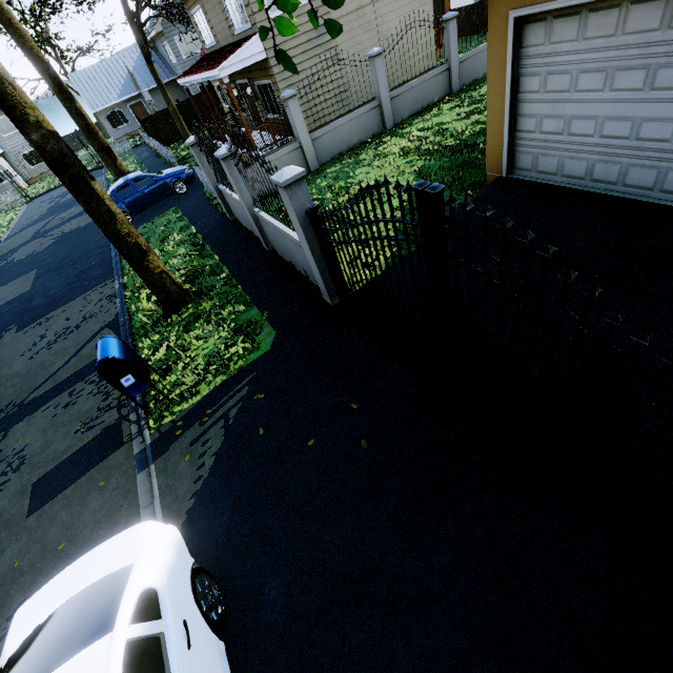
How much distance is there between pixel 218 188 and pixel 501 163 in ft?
26.5

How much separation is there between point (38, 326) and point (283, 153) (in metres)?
9.39

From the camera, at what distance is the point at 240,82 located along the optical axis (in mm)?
15938

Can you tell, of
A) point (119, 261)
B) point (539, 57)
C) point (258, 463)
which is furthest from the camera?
point (119, 261)

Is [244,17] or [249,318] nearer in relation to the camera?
[249,318]

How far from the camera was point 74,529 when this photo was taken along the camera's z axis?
4.92m

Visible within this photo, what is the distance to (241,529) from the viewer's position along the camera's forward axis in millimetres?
4141

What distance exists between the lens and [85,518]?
4.98m

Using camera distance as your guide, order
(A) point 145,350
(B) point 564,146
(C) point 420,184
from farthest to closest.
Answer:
(A) point 145,350
(B) point 564,146
(C) point 420,184

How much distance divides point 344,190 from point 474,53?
29.0 ft

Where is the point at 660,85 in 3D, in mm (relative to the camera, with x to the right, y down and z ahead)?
(4225, -3267, 4383)

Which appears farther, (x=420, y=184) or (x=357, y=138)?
(x=357, y=138)

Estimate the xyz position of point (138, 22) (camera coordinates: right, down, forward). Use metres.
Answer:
(-11.71, -18.54, 19.88)

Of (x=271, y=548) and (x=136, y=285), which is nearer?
(x=271, y=548)

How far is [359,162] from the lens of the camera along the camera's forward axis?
1106cm

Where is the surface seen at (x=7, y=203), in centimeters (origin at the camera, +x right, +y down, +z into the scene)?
(-2997, -1213, 3069)

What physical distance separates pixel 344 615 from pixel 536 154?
7665 mm

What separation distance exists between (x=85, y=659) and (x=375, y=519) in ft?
8.60

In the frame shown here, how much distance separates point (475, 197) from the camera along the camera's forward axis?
700cm

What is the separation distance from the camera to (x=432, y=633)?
9.70 ft

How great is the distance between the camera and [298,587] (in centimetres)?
353

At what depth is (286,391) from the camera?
538cm

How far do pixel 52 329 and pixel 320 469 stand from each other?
10001 mm
